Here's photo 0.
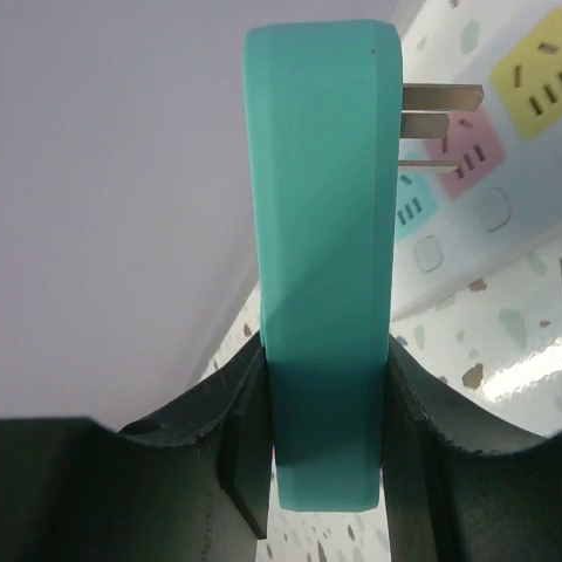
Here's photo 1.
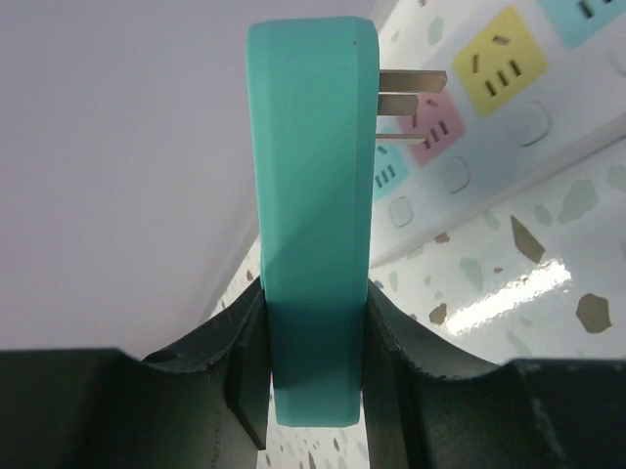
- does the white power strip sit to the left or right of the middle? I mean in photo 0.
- Right.
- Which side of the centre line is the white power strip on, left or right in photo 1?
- Right.
